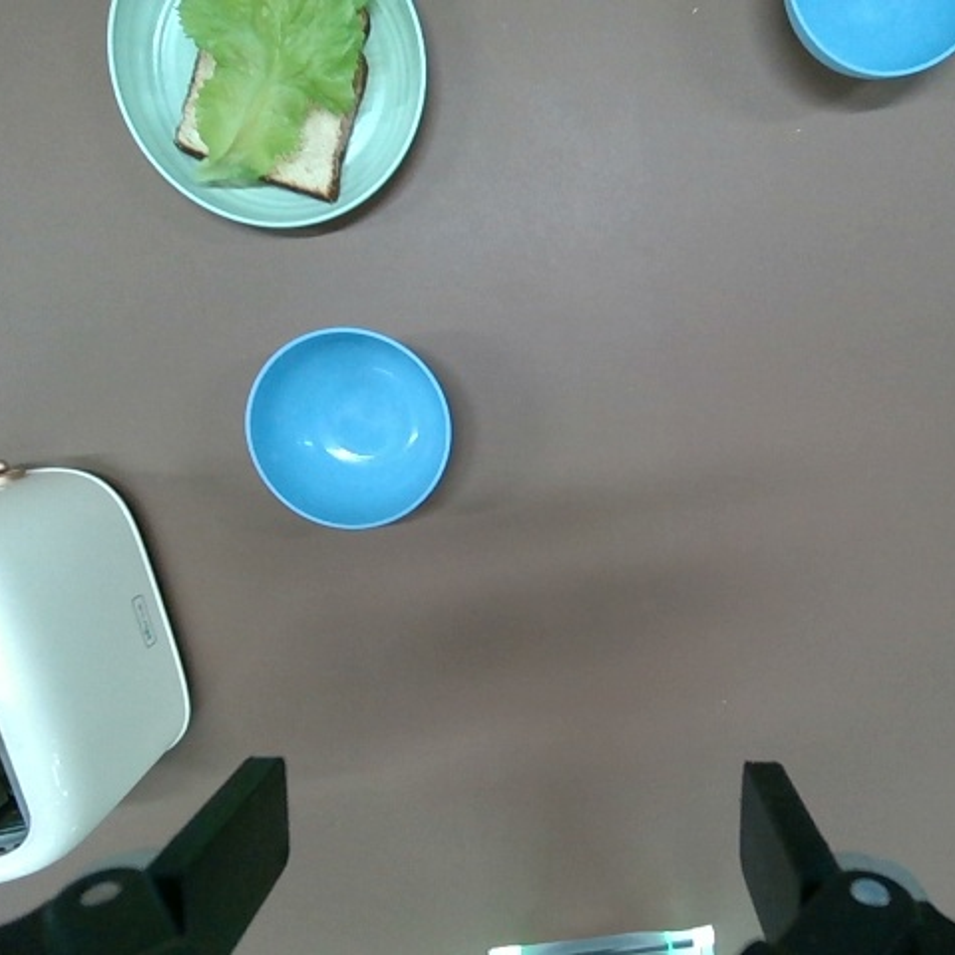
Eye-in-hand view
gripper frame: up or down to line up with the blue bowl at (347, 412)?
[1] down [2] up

2

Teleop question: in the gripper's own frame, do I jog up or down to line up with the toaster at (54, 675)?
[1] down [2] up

1

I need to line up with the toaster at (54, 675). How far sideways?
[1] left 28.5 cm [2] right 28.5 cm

1

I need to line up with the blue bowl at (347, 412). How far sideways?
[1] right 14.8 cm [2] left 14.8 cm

2

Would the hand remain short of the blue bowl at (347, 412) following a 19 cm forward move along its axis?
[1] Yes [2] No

1

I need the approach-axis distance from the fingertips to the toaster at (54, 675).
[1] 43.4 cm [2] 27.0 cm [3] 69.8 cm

2

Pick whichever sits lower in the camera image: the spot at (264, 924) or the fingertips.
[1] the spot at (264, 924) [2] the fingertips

1

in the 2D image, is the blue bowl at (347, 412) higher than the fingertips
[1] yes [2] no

1

